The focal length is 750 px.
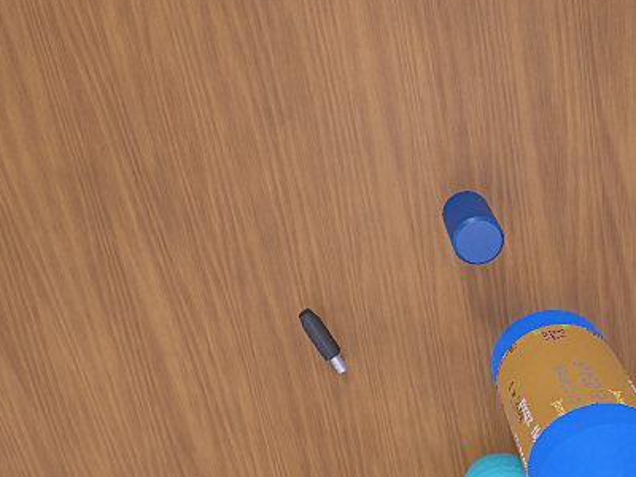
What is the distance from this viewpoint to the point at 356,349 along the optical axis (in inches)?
14.93

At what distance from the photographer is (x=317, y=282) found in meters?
0.366

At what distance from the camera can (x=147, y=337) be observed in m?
0.380

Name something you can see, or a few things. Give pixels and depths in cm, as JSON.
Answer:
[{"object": "cylinder", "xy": [473, 228], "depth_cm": 31.4}, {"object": "plug", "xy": [321, 339], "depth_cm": 36.7}, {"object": "bottle", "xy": [593, 449], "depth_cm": 27.9}]

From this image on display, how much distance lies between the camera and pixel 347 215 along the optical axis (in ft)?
1.158

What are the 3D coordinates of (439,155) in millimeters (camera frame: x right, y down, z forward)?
(56, -38, 341)

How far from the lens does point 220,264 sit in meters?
0.364

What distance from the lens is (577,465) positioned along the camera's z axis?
0.916 feet

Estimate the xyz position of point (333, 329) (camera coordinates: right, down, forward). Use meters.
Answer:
(0.008, 0.045, 0.376)

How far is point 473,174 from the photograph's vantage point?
1.127 feet

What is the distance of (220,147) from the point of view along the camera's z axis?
1.124ft
